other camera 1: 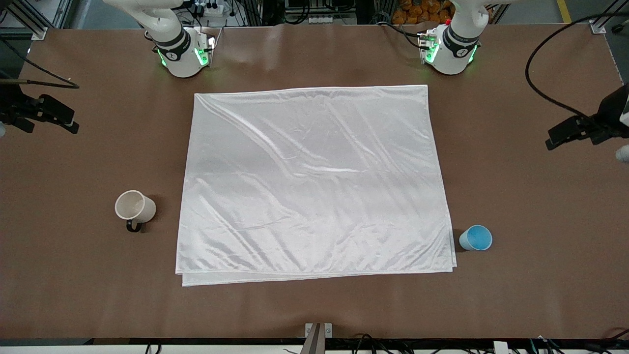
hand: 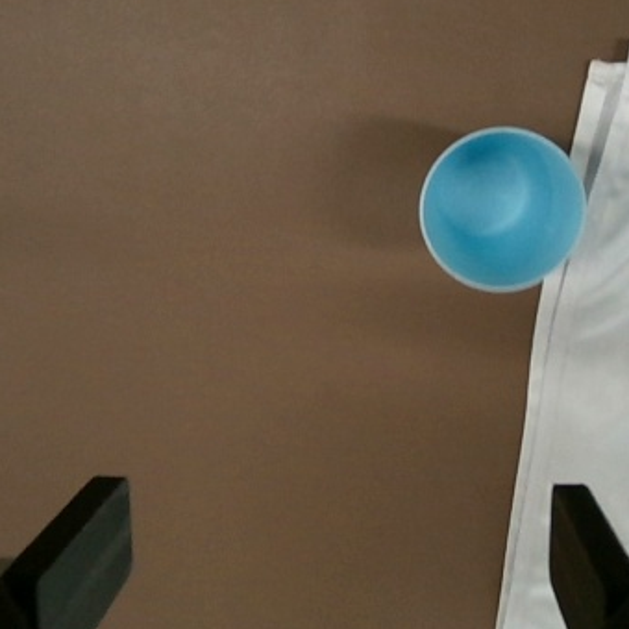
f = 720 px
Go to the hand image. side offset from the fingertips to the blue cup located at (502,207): 76 mm to the right
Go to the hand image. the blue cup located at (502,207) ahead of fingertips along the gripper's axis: 254 mm
